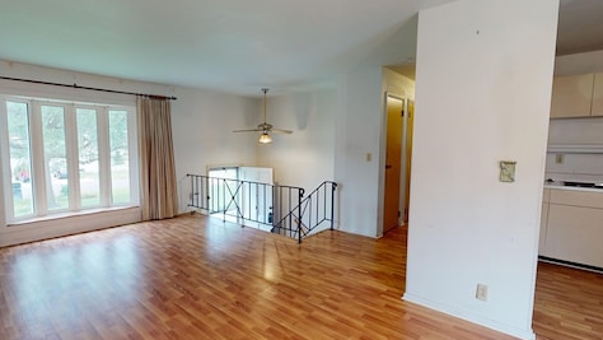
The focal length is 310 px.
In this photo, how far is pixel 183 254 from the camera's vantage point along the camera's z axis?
150 inches

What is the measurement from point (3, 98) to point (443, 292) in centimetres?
566

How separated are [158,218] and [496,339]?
5077mm

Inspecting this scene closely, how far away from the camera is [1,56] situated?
3.55m

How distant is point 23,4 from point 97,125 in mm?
2870

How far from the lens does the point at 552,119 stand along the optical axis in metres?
4.08

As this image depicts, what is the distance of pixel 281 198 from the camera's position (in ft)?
23.7

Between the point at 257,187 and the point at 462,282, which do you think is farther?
the point at 257,187

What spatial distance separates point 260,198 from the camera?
24.2ft

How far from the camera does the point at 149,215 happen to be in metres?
5.36

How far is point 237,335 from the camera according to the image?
7.32 feet

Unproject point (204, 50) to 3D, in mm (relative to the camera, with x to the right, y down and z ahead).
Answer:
(-1130, -1368, 3462)

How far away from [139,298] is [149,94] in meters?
3.79

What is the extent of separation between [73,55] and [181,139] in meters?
2.51

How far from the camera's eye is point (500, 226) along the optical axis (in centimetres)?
244

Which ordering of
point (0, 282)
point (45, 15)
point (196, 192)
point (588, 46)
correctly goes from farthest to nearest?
point (196, 192), point (588, 46), point (0, 282), point (45, 15)

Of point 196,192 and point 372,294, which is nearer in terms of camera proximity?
point 372,294

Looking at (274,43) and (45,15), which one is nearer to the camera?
(45,15)

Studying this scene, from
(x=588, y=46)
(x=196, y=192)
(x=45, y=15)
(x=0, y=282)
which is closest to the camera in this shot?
(x=45, y=15)

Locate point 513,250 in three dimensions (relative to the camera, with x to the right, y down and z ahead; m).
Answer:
(1.53, 0.59, 2.41)

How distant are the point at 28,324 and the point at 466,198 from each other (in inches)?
140

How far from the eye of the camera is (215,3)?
2.34 meters

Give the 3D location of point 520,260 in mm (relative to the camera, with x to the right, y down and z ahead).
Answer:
(1568, 654, 2381)
